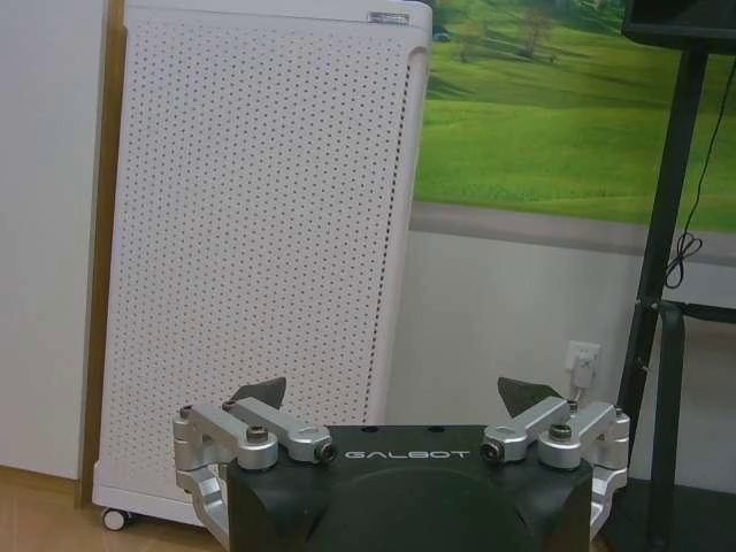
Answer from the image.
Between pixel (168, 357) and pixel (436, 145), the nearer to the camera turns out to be pixel (168, 357).
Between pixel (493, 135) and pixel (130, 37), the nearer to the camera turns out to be pixel (130, 37).
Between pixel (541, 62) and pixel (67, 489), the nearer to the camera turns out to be pixel (67, 489).
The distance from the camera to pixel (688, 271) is four feet.
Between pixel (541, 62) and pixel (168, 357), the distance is four feet.
